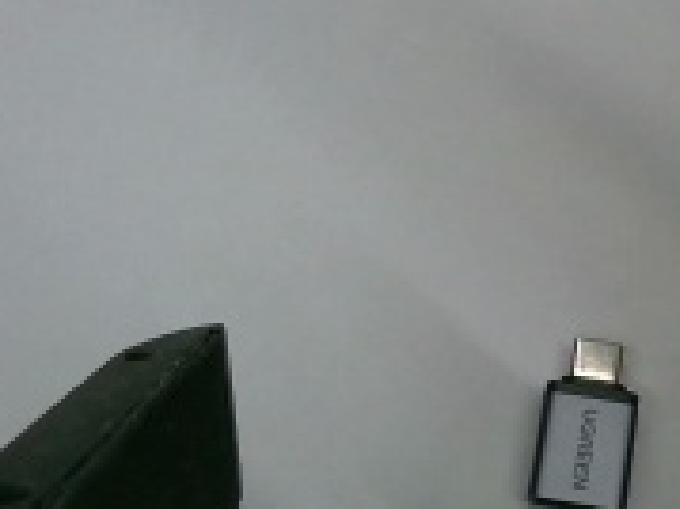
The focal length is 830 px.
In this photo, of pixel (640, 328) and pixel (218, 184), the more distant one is pixel (218, 184).
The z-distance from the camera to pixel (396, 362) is 5.2 inches.
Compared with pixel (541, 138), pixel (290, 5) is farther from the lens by 0.9 inches.
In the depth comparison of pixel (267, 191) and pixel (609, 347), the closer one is pixel (609, 347).
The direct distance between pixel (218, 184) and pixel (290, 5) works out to 1.6 inches.
